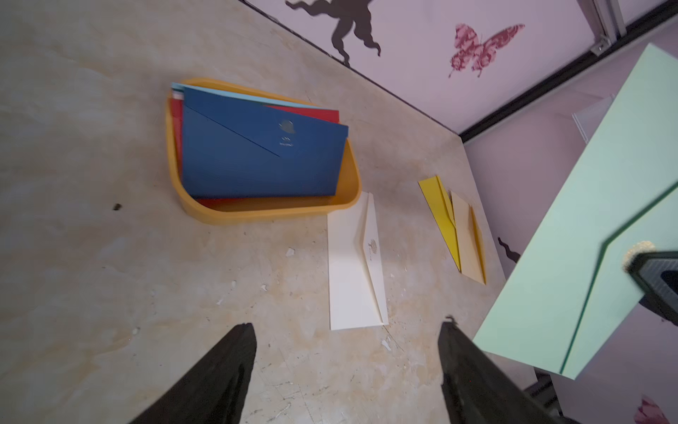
Horizontal move in the image needed to bring the cream envelope at <354, 249> to the pale green envelope at <568, 296>: right.
Distance to the camera of the pale green envelope at <568, 296>, compared with the navy envelope at <257, 151>: closer.
The photo shows the pale green envelope at <568, 296>, relative to the navy envelope at <257, 151>, on the right.
toward the cream envelope at <354, 249>, the camera-relative depth direction for the pale green envelope at <568, 296>: farther
Toward the navy envelope at <257, 151>, the pale green envelope at <568, 296> must move in the image in this vertical direction: up.
the on-screen vertical direction for getting the navy envelope at <257, 151> to the cream envelope at <354, 249> is down
